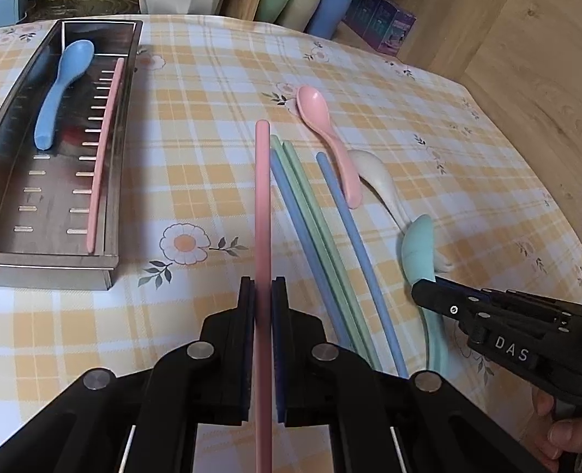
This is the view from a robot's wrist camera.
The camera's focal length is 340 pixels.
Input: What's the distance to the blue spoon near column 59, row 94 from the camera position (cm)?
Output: 20.3 cm
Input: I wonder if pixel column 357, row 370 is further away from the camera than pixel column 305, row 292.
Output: no
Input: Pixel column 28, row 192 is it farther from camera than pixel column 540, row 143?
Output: no
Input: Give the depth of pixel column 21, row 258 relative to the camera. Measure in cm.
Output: 11.5 cm
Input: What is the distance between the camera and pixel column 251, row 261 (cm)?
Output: 21.0 cm
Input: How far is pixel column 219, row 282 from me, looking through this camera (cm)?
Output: 19.4 cm
